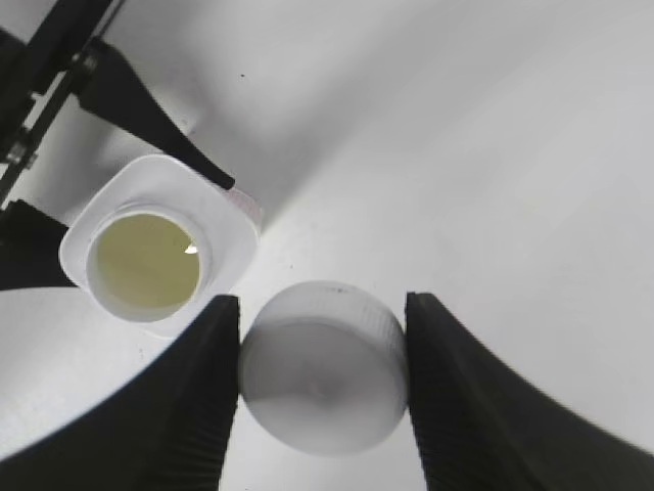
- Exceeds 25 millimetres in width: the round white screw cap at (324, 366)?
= yes
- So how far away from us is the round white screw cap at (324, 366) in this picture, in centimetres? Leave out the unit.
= 10.7
